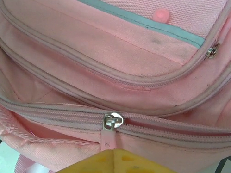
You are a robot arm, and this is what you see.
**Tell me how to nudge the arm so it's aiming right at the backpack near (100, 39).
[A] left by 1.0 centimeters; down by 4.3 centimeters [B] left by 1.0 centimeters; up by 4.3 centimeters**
[B]

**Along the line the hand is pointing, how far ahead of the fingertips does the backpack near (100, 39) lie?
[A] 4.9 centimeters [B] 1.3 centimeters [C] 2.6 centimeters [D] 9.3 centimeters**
[D]

